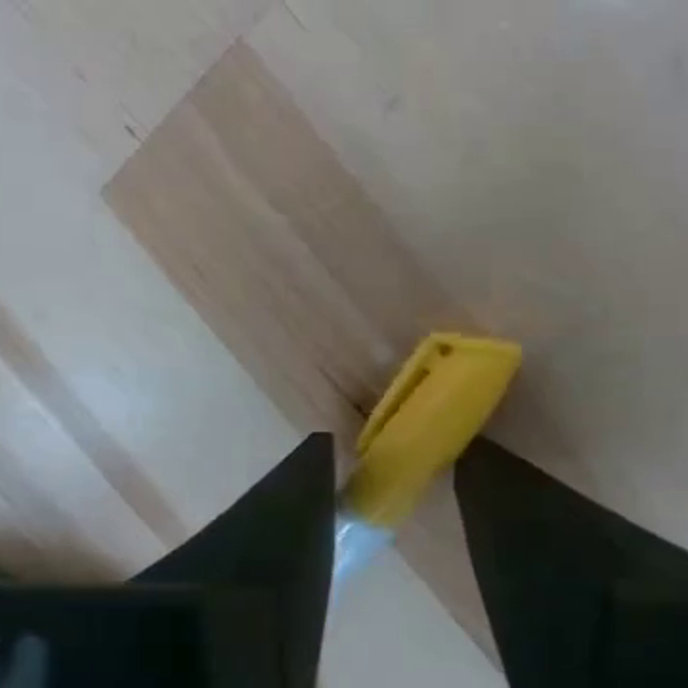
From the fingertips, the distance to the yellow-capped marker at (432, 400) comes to 0.023 m.
